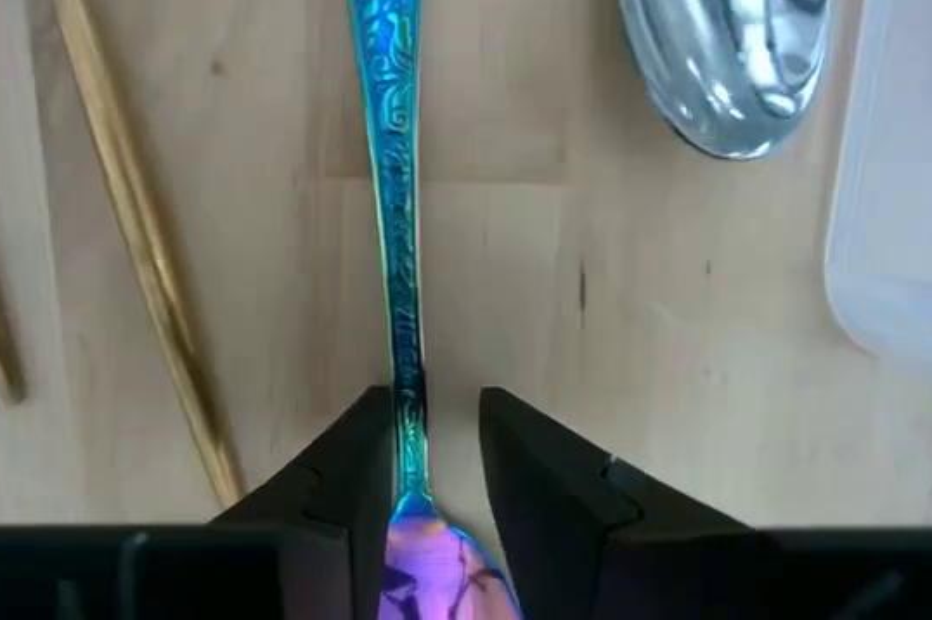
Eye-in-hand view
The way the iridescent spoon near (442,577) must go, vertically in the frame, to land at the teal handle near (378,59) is up.
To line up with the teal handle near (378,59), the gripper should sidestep left.
